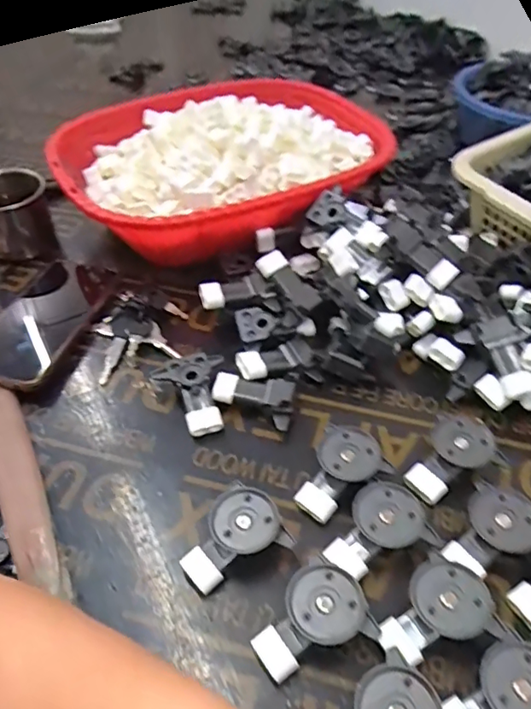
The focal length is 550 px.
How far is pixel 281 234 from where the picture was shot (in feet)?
1.82

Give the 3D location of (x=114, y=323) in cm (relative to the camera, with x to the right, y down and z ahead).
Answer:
(-13.7, -2.8, 49.7)

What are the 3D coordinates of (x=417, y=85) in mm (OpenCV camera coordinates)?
(255, -451, 920)

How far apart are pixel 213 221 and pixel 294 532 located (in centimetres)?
27.9

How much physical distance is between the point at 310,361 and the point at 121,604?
0.23 m

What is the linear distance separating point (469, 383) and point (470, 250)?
0.443ft

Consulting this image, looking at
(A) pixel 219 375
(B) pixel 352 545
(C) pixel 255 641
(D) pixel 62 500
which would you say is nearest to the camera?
(C) pixel 255 641

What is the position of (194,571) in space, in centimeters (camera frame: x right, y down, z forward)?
(-4.5, 13.6, 34.3)

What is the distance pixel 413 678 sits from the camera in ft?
0.94

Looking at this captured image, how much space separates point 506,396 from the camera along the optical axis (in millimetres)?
422

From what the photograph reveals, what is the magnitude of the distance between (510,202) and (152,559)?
404mm

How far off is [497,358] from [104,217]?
353mm

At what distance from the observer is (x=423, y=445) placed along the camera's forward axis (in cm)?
42.0

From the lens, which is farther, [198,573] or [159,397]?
[159,397]

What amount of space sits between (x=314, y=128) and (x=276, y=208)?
15.1cm

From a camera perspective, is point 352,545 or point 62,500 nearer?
point 352,545

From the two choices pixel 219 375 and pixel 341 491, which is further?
pixel 219 375

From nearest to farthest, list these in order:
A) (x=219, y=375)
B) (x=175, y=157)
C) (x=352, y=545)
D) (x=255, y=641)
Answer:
1. (x=255, y=641)
2. (x=352, y=545)
3. (x=219, y=375)
4. (x=175, y=157)

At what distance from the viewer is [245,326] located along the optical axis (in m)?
0.47

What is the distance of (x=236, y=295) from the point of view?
48.1 centimetres

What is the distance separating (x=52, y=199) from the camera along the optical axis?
2.129 ft

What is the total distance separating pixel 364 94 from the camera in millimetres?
896

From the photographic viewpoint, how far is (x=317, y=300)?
18.79 inches
